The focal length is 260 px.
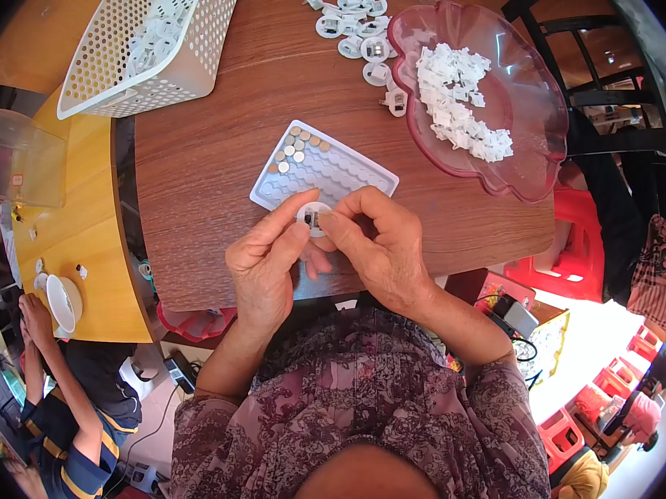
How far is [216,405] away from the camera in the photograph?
23.7 centimetres

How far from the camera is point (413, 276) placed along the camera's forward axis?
190 millimetres

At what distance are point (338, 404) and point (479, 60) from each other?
44.0 centimetres

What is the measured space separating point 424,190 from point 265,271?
7.52 inches

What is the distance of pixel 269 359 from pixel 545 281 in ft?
2.833

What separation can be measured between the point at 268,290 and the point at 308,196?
3.23 inches

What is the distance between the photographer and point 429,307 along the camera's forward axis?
0.684 ft

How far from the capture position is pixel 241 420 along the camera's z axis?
7.77 inches

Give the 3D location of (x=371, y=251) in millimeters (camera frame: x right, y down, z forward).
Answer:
(29, 1, 190)

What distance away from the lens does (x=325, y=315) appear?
1.295 feet

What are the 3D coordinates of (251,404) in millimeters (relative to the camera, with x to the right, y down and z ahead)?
(-84, 159, 219)

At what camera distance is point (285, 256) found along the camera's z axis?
19.6 centimetres

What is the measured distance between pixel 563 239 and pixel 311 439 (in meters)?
1.359

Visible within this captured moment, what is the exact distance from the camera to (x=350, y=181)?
26.1cm

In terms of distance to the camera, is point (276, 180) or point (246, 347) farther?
point (276, 180)

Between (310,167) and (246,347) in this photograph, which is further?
(310,167)

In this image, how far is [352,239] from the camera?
0.636 ft

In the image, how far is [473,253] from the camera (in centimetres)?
28.8

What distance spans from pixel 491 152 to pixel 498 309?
0.406 meters

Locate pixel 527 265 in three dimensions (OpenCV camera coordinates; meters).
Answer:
(0.691, 0.058, 0.722)
